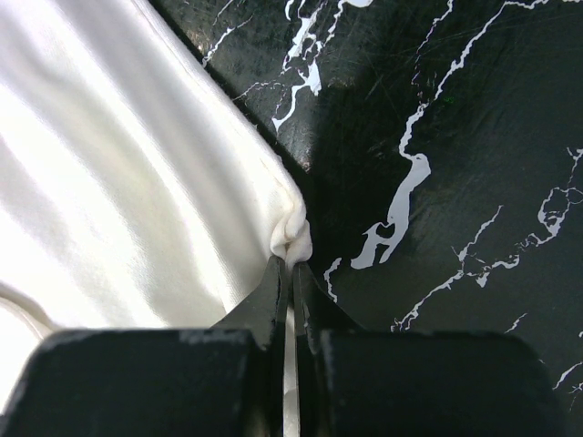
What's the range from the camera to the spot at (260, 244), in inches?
5.8 in
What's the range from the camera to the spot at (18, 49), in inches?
5.2 in
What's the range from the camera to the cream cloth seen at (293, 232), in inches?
5.3 in
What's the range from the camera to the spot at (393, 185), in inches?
5.0 in
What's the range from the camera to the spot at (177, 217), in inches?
5.8 in
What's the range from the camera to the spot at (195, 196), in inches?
5.4 in
